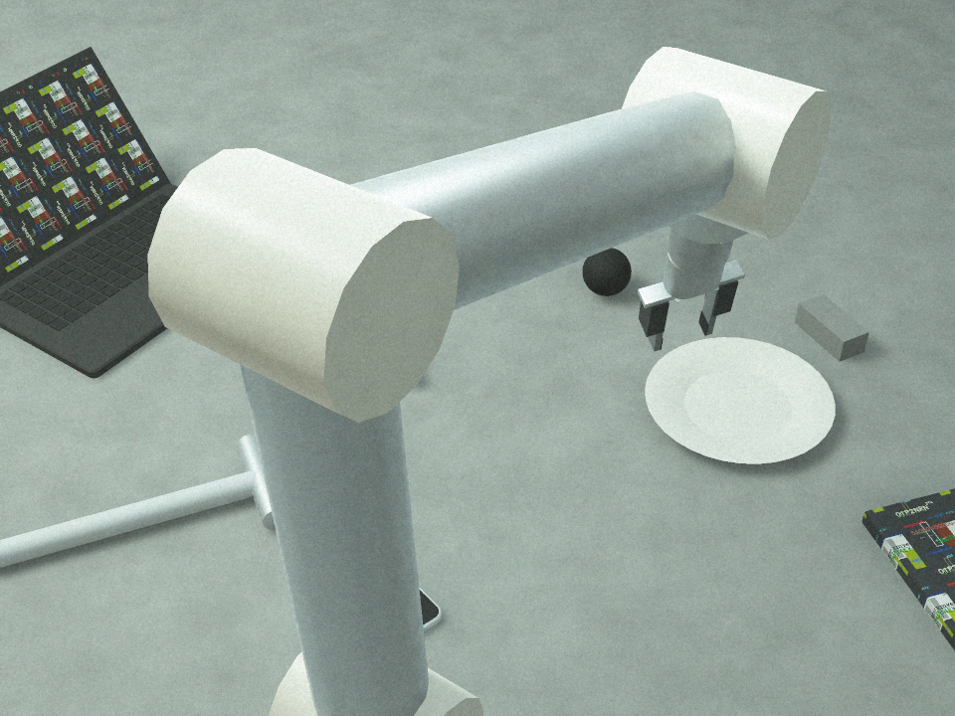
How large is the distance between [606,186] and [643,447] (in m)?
0.593

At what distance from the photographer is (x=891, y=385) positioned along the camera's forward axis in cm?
135.5

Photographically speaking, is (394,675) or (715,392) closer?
(394,675)

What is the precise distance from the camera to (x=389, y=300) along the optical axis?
0.599 metres

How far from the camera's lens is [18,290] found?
1485mm

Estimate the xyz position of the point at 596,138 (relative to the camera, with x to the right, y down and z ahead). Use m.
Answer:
(0.070, -0.130, 0.749)

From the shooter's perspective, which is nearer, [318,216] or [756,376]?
[318,216]

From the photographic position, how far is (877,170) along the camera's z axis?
167.6cm

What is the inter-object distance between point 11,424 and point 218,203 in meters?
0.825

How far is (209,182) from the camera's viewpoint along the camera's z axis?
2.011ft

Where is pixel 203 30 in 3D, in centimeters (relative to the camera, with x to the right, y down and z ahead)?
(-43.8, -52.3, 202.2)

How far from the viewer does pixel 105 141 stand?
1602 mm

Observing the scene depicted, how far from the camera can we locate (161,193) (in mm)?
1641

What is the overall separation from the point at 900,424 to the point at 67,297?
0.940 m

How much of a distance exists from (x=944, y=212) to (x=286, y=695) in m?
1.102

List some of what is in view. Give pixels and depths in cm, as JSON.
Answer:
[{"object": "ball", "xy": [607, 272], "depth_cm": 144.1}, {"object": "hammer", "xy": [147, 511], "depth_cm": 120.2}]

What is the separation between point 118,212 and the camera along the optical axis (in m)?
1.606
